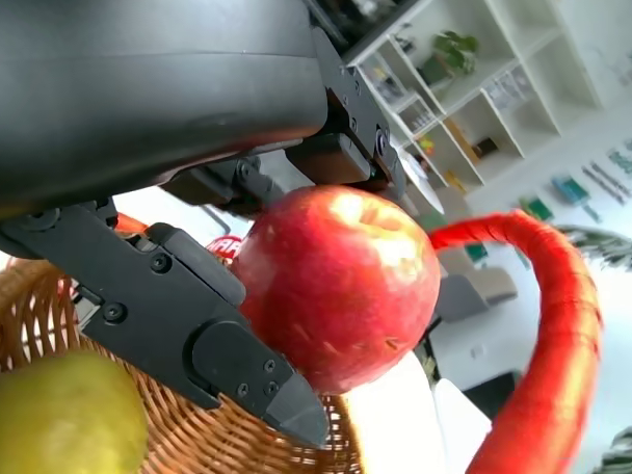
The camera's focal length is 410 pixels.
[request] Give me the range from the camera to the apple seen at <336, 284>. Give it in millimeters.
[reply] 117 mm.
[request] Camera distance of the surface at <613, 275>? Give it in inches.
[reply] 93.0 in.
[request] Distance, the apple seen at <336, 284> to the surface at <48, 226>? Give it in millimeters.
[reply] 70 mm.
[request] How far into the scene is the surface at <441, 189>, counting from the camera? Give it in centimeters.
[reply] 336.7 cm.
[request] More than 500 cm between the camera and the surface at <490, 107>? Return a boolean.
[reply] False
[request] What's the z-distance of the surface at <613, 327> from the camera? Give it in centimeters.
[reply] 220.0 cm.
